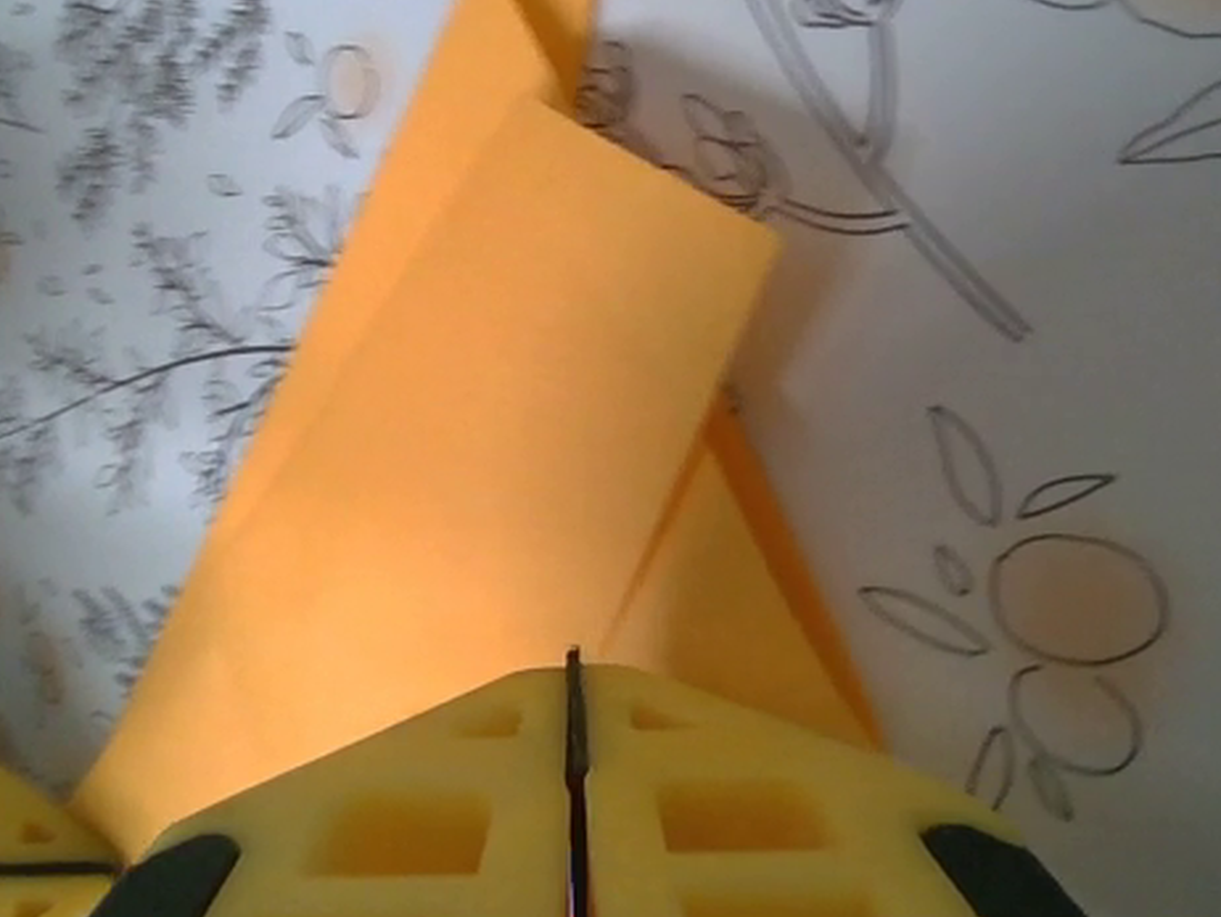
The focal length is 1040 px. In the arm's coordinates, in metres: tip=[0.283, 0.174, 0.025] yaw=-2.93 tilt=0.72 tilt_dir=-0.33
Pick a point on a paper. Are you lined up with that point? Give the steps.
Paper: at (477, 429)
Where the gripper would land if lowered vertically: (632, 677)
Error right in the image ~ -0.019 m
Error up in the image ~ 0.022 m
Image right, in the arm's axes = (cos(yaw), sin(yaw)) = (cos(-2.93), sin(-2.93)) = (-0.978, -0.210)
Image up, in the arm's axes = (-sin(yaw), cos(yaw)) = (0.210, -0.978)
Move = error right * image right + error up * image up = -0.019 * (-0.978, -0.210) + 0.022 * (0.210, -0.978) = (0.023, -0.018) m
New position = tip + move = (0.283, 0.174) + (0.023, -0.018) = (0.306, 0.156) m
Length of the move = sqrt(0.023**2 + (-0.018)**2) = 0.029 m
Lined up (within 0.02 m)? 0.029 >= 0.02, so no
